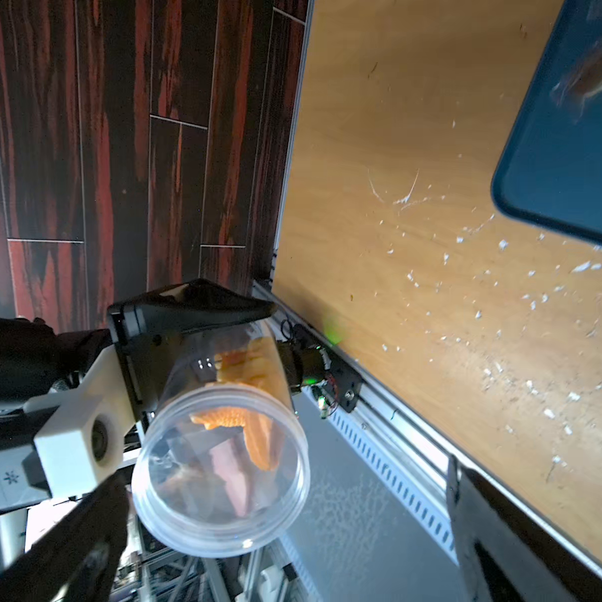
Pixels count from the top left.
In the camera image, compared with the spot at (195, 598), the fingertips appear higher.
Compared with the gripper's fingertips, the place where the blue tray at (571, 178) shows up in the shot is higher.
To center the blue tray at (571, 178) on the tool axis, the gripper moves 0.262 metres to the right and 0.041 metres up.
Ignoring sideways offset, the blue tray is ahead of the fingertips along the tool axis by 0.265 metres.
